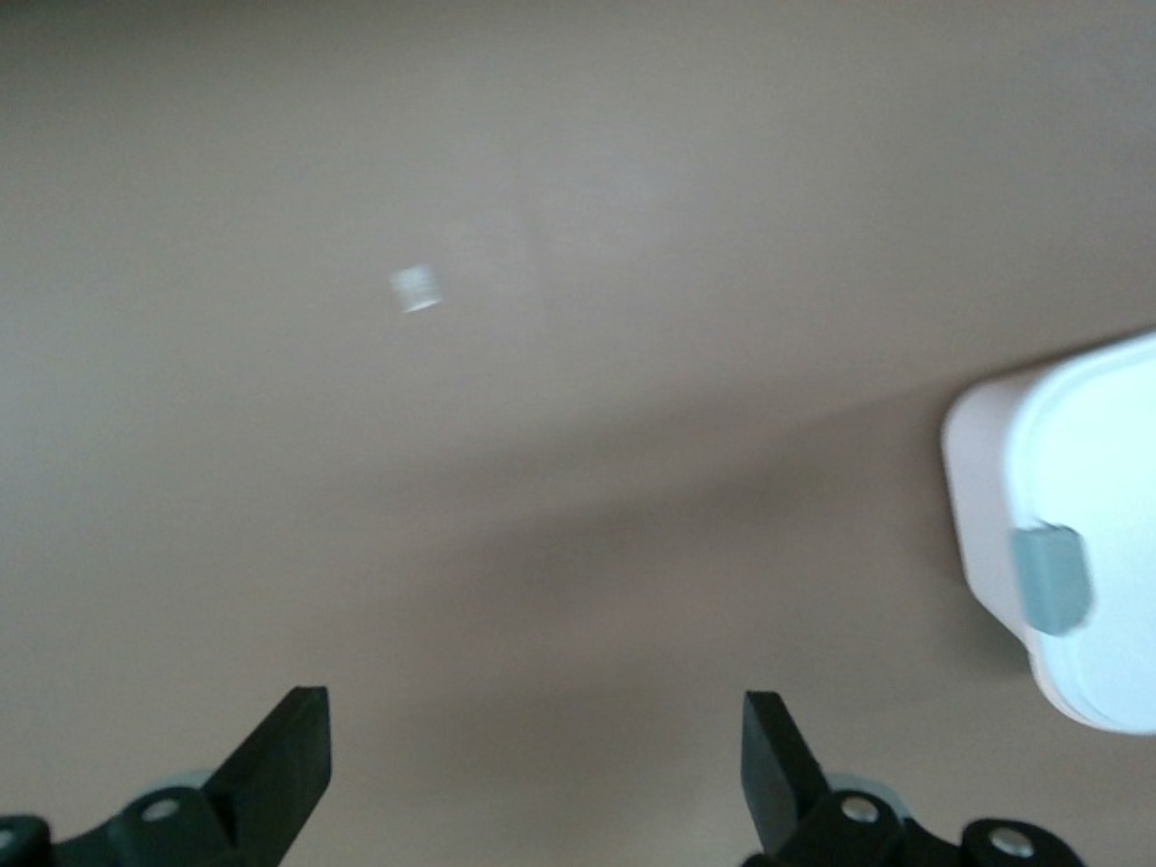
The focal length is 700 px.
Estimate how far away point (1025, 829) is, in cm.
10.0
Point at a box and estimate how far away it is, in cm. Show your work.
Location: (1066, 542)
Opposite edges: (1049, 365), (1049, 696)
Apparent span = 696 − 365 = 331 px
True span ≈ 20.3 cm
Depth = focal length × true span / apparent span = 700 × 20.3 / 331 = 42.9 cm
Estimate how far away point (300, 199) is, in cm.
49.1
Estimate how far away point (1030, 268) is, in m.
0.501
